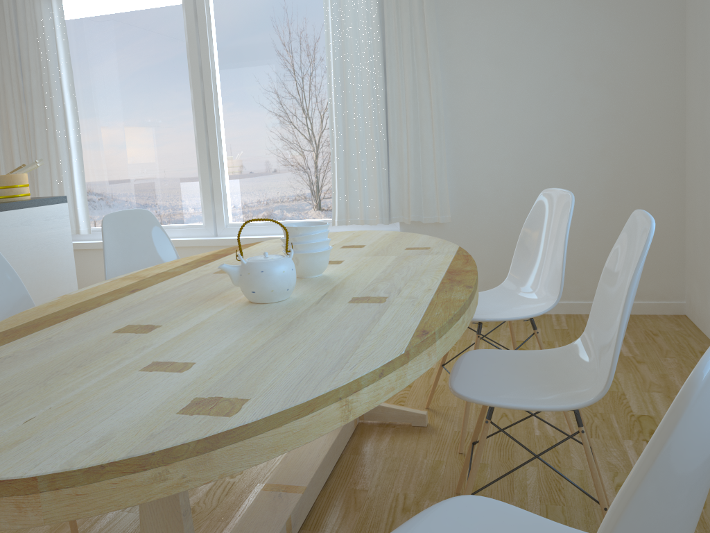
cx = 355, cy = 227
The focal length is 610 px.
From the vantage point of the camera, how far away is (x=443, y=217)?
152 inches

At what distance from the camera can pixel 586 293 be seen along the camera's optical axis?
3.80 m

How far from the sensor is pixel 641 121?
3591 mm

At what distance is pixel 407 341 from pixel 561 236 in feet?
4.24

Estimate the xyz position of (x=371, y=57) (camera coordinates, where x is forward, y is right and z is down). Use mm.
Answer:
(3845, 106, -1067)

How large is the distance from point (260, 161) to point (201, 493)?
265 cm

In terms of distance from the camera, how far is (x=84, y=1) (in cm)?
449

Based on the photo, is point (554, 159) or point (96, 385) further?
point (554, 159)

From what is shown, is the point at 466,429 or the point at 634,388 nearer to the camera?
the point at 466,429

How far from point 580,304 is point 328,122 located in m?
1.97

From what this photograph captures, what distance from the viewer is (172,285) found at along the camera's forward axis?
1842 mm

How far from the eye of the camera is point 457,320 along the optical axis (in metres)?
1.36

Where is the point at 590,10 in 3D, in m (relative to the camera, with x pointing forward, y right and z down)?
(3.58, 1.37, -1.27)

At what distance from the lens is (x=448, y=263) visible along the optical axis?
1913 mm

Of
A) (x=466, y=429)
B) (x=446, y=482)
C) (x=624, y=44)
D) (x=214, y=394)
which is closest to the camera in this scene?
(x=214, y=394)

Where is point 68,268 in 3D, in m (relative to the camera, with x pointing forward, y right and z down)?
(3.43, -1.60, 0.23)

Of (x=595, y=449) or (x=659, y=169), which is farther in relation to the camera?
(x=659, y=169)

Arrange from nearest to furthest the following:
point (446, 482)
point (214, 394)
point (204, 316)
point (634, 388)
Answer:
point (214, 394), point (204, 316), point (446, 482), point (634, 388)

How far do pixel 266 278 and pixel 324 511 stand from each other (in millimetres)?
848

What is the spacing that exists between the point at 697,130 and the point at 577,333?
1.27 meters

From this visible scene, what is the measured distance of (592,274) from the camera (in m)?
3.78

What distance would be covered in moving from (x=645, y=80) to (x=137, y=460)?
3.59m

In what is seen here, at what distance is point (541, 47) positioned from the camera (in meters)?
3.67
